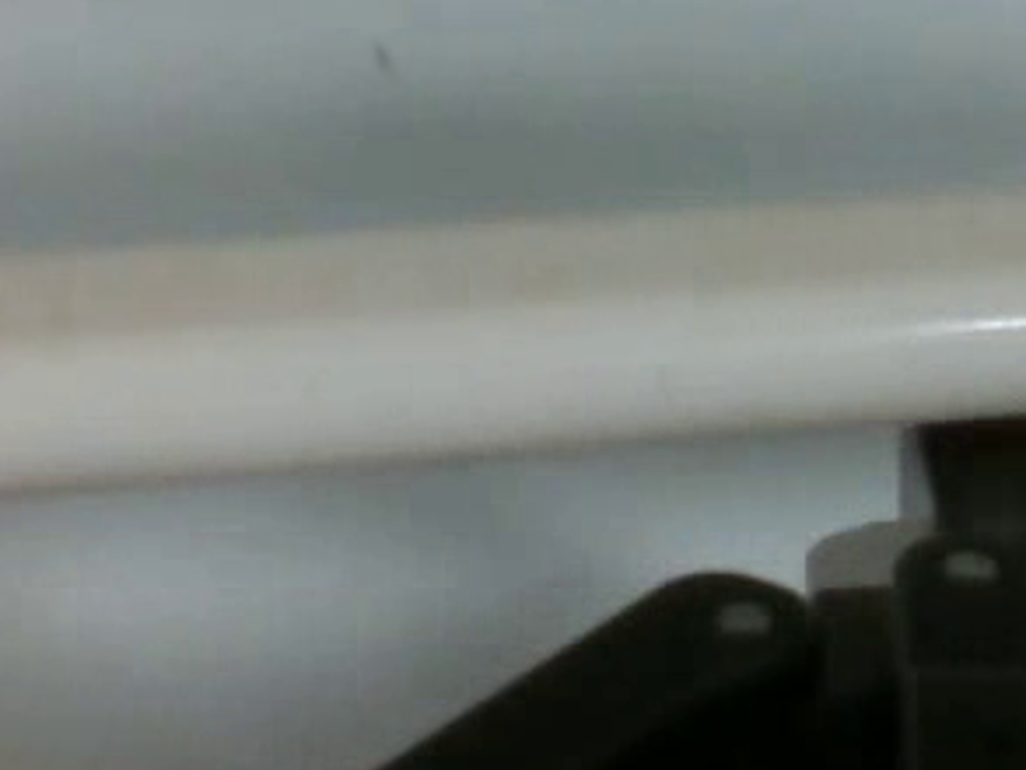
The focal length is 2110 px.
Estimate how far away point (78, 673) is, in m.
0.281
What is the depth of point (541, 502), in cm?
28.6
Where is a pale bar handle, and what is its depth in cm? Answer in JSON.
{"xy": [569, 341], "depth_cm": 16.1}
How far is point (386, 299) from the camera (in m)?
0.161
